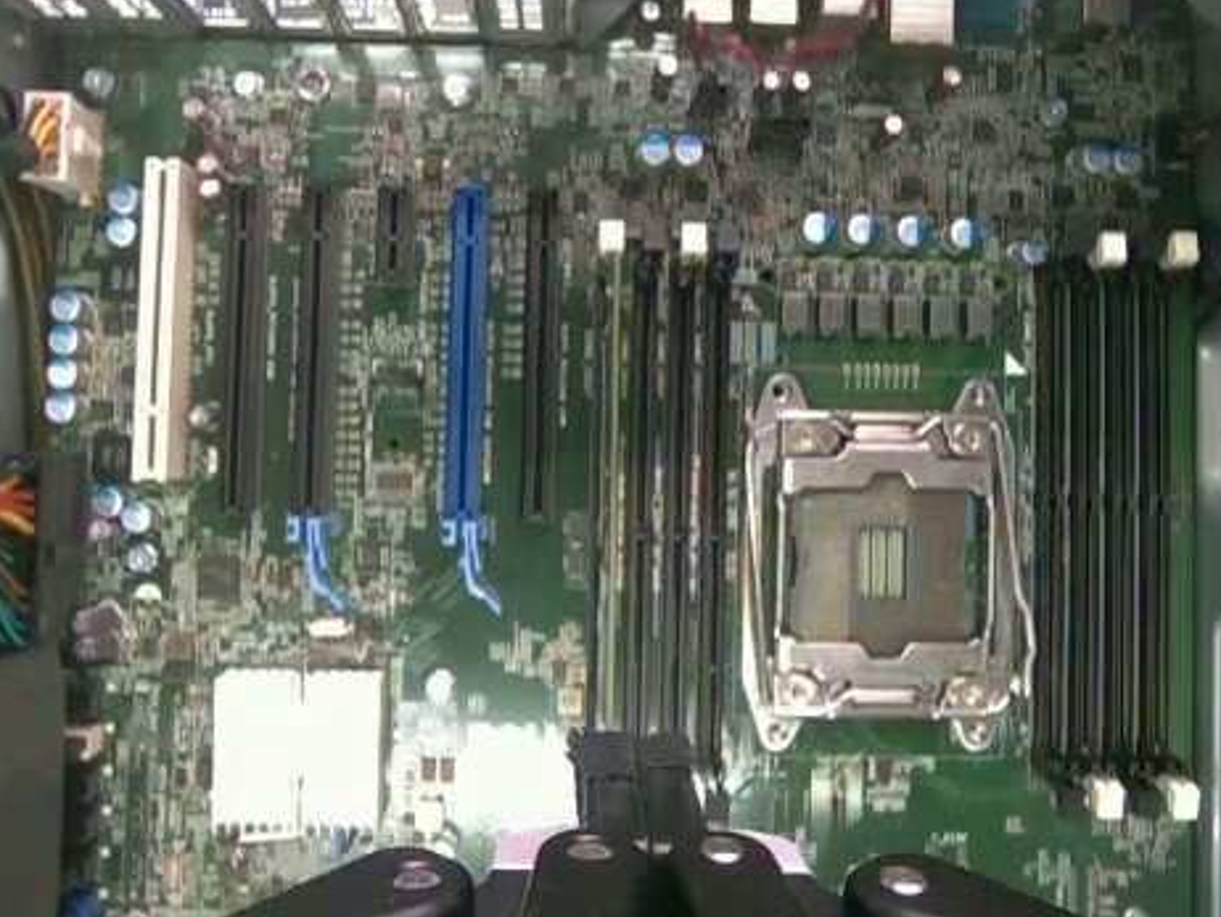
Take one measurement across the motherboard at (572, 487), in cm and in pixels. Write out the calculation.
True size ≈ 30.6 cm
Endpoints: (99, 491), (1191, 482)
Size in the image = √((1191 − 99)² + (491 − 482)²) = 1092 px
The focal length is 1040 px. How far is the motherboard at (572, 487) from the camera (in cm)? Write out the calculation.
Distance = focal length × true size ÷ size in the image = 1040 × 30.6 ÷ 1092 = 29.1 cm
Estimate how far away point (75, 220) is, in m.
0.291
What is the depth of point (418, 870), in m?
0.092
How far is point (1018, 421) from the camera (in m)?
0.296
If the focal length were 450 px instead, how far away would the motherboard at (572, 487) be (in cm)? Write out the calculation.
Distance = focal length × true size ÷ size in the image = 450 × 30.6 ÷ 1092 = 12.6 cm
